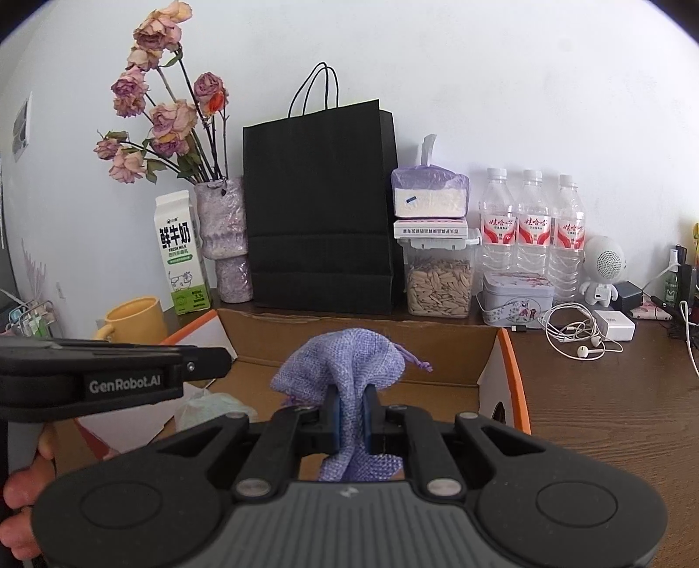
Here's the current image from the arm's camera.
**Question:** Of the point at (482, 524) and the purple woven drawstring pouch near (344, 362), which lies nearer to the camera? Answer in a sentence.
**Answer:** The closer one is the point at (482, 524).

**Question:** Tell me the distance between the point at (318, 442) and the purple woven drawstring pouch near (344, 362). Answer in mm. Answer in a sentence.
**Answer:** That's roughly 57 millimeters.

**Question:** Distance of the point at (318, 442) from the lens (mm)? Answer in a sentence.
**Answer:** Its depth is about 90 millimeters.

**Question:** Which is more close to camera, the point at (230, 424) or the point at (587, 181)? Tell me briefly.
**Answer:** Going with the point at (230, 424).

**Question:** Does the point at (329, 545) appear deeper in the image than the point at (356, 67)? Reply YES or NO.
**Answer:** NO

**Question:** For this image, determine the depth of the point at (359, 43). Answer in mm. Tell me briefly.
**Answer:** Somewhere near 433 millimeters.

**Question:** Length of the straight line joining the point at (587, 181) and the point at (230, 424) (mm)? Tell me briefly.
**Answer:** Roughly 607 millimeters.

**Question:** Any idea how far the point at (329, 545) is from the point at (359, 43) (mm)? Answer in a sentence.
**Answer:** That's roughly 657 millimeters.

